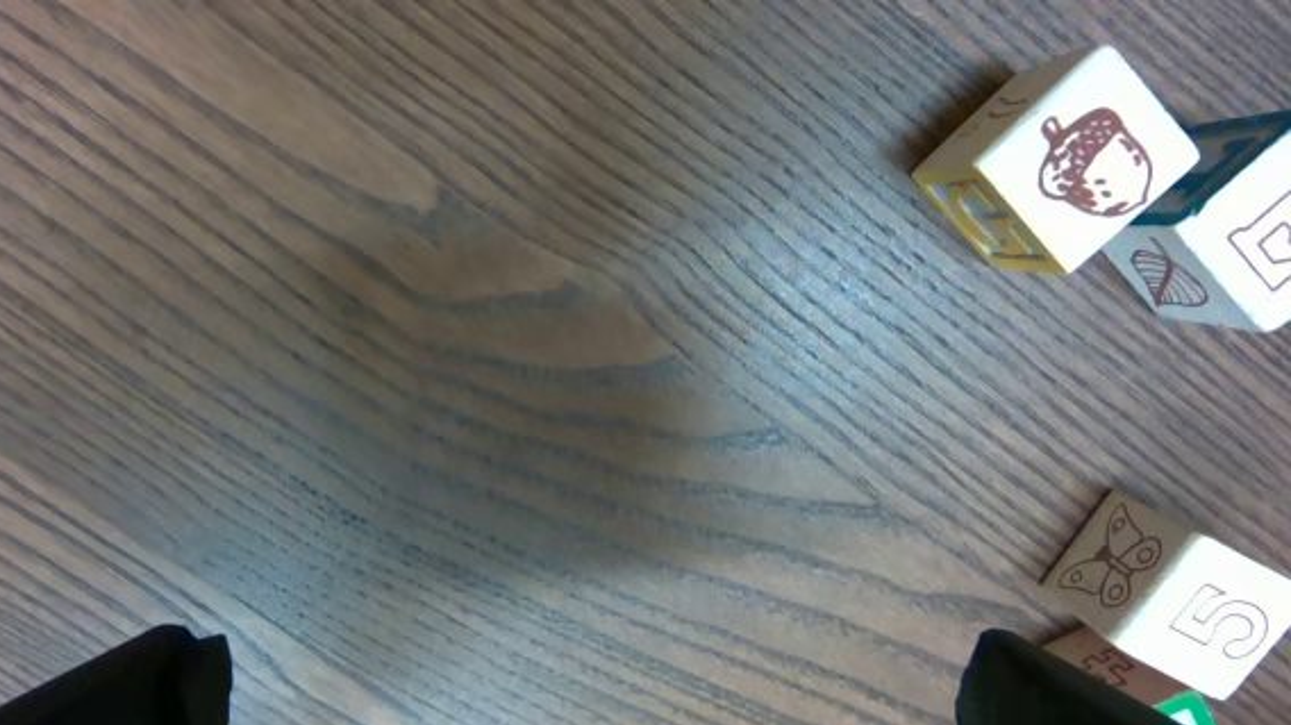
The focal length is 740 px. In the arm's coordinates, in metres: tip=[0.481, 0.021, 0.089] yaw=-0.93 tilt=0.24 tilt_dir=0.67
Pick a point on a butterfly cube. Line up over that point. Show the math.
Butterfly cube: pixel (1183, 601)
Going straight down, the gripper lands at: (567, 466)
Gap right in the image ≈ 0.134 m
Gap up in the image ≈ -0.020 m
Image right, in the arm's axes = (cos(yaw), sin(yaw)) = (cos(-0.93), sin(-0.93)) = (0.598, -0.802)
Image up, in the arm's axes = (-sin(yaw), cos(yaw)) = (0.802, 0.598)
Move = gap right × image right + gap up × image up = 0.134 × (0.598, -0.802) + (-0.020) × (0.802, 0.598) = (0.064, -0.119) m
Goal = tip + move = (0.481, 0.021) + (0.064, -0.119) = (0.545, -0.098) m
Distance to move = √(0.064² + (-0.119)²) = 0.135 m
Lined up before the move (within 0.02 m)? 0.135 ≥ 0.02, so no
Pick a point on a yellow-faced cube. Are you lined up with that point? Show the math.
Yellow-faced cube: pixel (1071, 148)
Going straight down, the gripper lands at: (567, 466)
Gap right in the image ≈ 0.095 m
Gap up in the image ≈ 0.072 m
Image right, in the arm's axes = (cos(yaw), sin(yaw)) = (cos(-0.93), sin(-0.93)) = (0.598, -0.802)
Image up, in the arm's axes = (-sin(yaw), cos(yaw)) = (0.802, 0.598)
Move = gap right × image right + gap up × image up = 0.095 × (0.598, -0.802) + 0.072 × (0.802, 0.598) = (0.115, -0.033) m
Goal = tip + move = (0.481, 0.021) + (0.115, -0.033) = (0.596, -0.012) m
Distance to move = √(0.115² + (-0.033)²) = 0.120 m
Lined up (within 0.02 m)? 0.120 ≥ 0.02, so no
